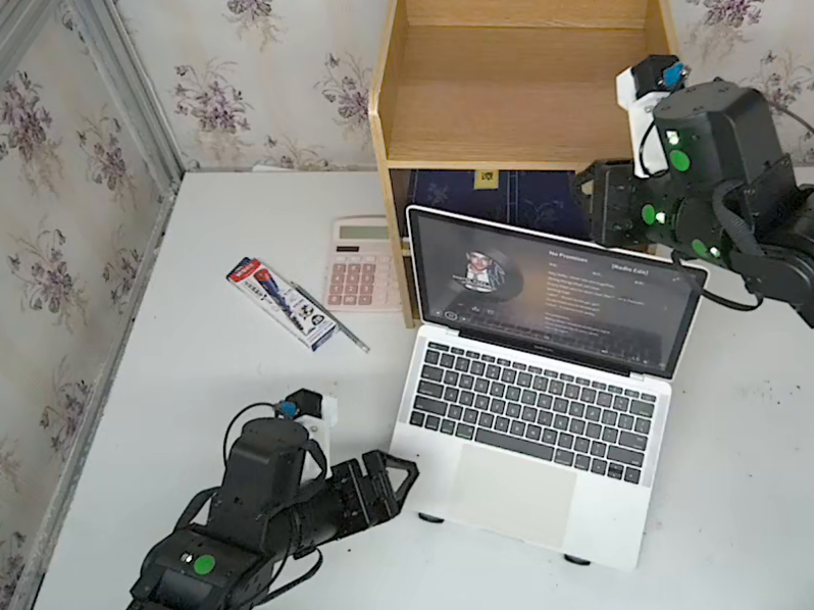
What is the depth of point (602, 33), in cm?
94.4
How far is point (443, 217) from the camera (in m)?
0.741
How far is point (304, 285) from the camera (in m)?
1.078
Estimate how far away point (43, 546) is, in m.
0.894
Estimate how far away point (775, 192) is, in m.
0.476
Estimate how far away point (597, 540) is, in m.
0.831
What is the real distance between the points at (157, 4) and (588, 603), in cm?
96.2
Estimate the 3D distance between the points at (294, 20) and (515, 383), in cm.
61.0
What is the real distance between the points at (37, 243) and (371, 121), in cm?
49.7
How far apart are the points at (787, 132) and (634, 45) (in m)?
0.433
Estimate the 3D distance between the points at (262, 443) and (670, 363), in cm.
43.3
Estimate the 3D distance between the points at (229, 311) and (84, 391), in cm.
21.2
